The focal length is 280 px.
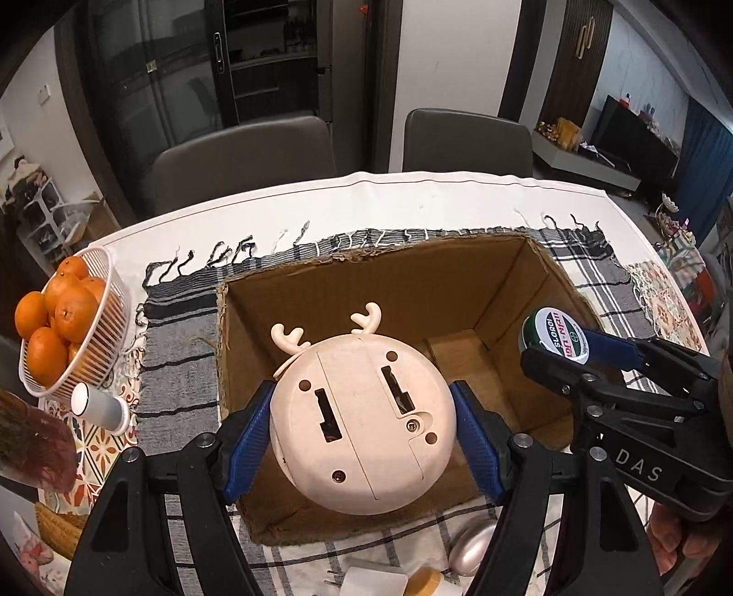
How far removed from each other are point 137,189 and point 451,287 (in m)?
1.75

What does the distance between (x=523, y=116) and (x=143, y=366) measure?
3.23 m

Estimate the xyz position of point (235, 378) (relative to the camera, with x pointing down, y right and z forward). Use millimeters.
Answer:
(36, -69, 138)

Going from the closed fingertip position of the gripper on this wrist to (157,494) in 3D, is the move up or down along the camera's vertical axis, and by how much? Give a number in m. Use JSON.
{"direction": "down", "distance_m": 0.023}

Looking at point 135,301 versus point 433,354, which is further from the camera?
point 135,301

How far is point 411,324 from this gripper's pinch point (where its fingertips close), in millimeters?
133

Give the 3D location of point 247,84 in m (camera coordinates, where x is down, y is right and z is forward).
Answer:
(-2.359, -1.206, 2.027)

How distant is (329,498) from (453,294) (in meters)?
0.19

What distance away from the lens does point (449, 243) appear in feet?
0.59

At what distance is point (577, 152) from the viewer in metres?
1.71

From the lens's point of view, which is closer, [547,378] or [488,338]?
[547,378]

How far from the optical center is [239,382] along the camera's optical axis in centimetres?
14.3

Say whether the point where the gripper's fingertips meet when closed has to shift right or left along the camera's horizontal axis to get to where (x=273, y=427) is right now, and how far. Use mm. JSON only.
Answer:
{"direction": "left", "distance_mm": 33}

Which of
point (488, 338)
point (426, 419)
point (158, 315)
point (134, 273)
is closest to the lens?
point (426, 419)

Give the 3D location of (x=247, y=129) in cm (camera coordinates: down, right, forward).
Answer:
(-33.6, -21.4, 40.7)

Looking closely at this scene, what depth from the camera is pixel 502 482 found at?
0.200 feet

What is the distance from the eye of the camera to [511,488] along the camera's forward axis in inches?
2.30

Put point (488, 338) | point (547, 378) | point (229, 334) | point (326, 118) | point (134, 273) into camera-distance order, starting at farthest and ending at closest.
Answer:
point (326, 118) > point (134, 273) > point (488, 338) > point (229, 334) > point (547, 378)

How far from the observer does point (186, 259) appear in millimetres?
368

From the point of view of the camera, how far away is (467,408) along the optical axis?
9.4cm

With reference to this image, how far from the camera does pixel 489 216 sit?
1.448ft

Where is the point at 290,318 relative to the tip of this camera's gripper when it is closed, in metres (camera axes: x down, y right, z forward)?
(-0.030, -0.051, 0.062)

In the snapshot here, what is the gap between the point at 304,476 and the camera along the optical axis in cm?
8.1

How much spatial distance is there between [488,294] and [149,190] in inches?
68.46

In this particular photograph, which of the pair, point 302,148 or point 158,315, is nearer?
point 158,315

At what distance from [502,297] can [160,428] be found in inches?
15.16

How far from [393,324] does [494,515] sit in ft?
0.72
